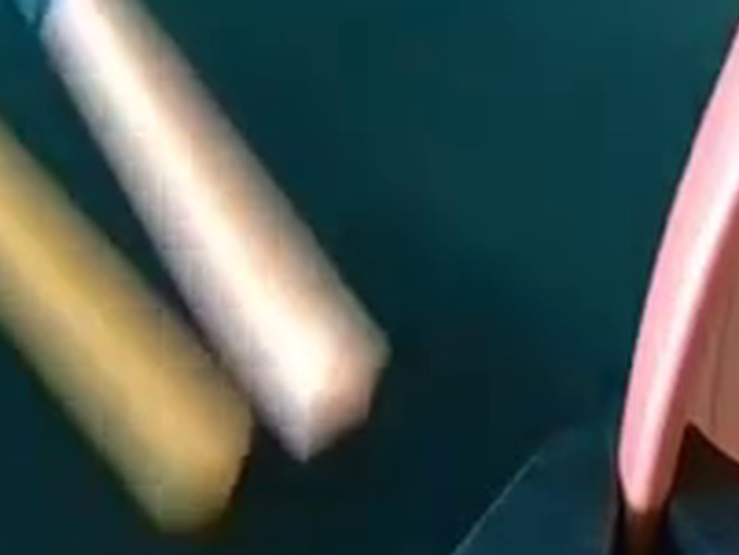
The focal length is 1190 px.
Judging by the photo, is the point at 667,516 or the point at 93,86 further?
the point at 93,86

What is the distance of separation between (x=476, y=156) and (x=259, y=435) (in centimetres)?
8.7

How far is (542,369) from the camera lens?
0.287 meters

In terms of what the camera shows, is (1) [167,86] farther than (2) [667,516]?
Yes

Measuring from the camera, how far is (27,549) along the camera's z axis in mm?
241

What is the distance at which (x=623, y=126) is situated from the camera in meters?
0.310

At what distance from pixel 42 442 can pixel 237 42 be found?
99mm

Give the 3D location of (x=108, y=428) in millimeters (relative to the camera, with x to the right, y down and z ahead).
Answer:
(-52, 31, 250)

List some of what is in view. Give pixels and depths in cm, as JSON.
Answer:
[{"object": "fork", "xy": [90, 67], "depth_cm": 26.5}]

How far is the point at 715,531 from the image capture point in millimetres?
80

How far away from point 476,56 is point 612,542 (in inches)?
9.21

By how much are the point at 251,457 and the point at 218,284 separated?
38mm

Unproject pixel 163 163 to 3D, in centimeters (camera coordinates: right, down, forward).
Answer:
(-4.3, -2.5, 26.4)

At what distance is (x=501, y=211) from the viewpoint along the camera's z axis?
0.961 feet

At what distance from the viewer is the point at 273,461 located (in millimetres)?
261

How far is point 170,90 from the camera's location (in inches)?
10.62

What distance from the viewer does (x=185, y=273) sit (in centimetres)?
26.3
